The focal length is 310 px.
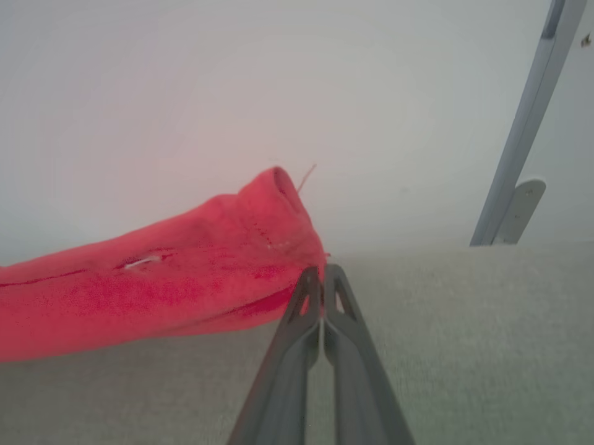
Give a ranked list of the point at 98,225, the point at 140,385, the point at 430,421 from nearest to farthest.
the point at 430,421
the point at 140,385
the point at 98,225

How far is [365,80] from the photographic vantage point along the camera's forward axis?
0.288m

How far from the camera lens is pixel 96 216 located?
41.0 centimetres

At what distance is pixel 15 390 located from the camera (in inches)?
9.86

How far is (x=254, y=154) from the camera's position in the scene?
13.69 inches

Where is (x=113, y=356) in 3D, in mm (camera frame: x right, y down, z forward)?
(-150, 110, 255)

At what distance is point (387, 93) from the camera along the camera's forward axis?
29.7 centimetres

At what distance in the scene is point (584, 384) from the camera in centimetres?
17.6

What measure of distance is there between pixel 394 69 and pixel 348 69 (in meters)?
0.044

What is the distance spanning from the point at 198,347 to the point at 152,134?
22.0 centimetres

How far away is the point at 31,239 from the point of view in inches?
17.23

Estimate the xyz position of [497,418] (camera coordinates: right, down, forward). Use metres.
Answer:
(0.122, 0.120, 0.174)

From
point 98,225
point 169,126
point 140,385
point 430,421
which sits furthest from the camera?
point 98,225

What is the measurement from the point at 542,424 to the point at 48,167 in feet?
1.638

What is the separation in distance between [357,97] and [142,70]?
7.90 inches

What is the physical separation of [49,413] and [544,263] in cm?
40.8

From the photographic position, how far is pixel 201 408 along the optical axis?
21.2 cm

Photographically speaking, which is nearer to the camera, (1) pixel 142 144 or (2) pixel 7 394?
(2) pixel 7 394

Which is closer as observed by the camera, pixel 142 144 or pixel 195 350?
pixel 195 350

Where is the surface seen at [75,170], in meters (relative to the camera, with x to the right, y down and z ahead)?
(-0.253, -0.060, 0.356)

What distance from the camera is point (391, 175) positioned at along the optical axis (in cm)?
37.4

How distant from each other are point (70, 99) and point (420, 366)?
38.2 cm
